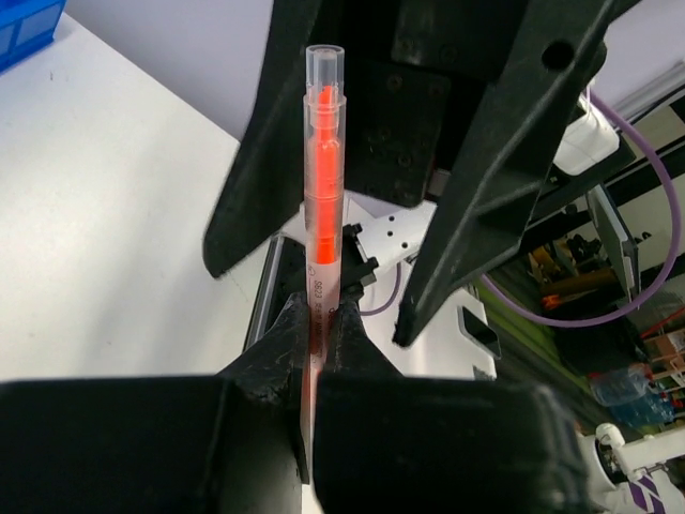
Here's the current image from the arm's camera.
### What's the camera depth reading for the spot at pixel column 505, row 343?
a: 183.0 inches b: 125.6 inches
b

### What depth would a depth sensor at the camera report for the spot at pixel column 497, row 125?
a: 6.7 inches b: 2.5 inches c: 4.1 inches d: 11.0 inches
c

### If you measured from the camera, how much farther would the spot at pixel column 33, row 235 be than the thin orange pen near column 321, row 181?
a: 112.2 inches b: 24.7 inches c: 52.6 inches d: 11.6 inches
d

### Is the spot at pixel column 290, row 499 more distant from the camera than 2 inches?
a: Yes b: No
a

### If you measured from the camera, would the spot at pixel column 405, row 310 or the spot at pixel column 171, row 57 be closer?
a: the spot at pixel column 171, row 57 b: the spot at pixel column 405, row 310
b

### For this image, is the spot at pixel column 277, row 238 less than 16 inches away from the camera?
a: Yes b: No
b

### Could you tell me how far apart the thin orange pen near column 321, row 181 and the spot at pixel column 290, row 499 really are?
a: 2.8 inches b: 4.1 inches
a

